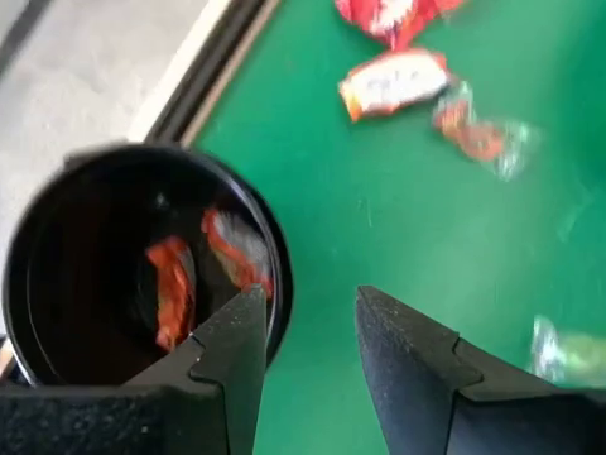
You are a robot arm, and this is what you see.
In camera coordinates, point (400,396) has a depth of 8 centimetres.
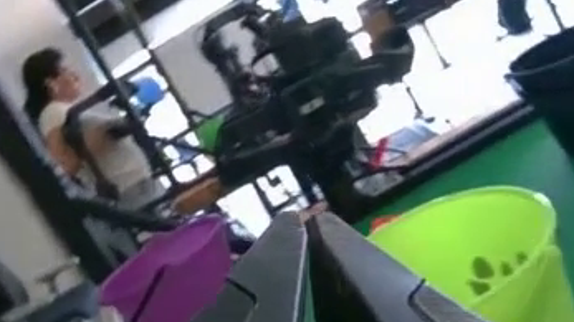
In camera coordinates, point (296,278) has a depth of 8 centimetres.
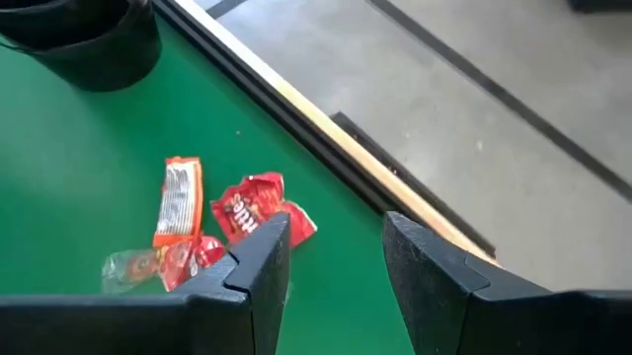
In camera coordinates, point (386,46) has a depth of 145 centimetres.
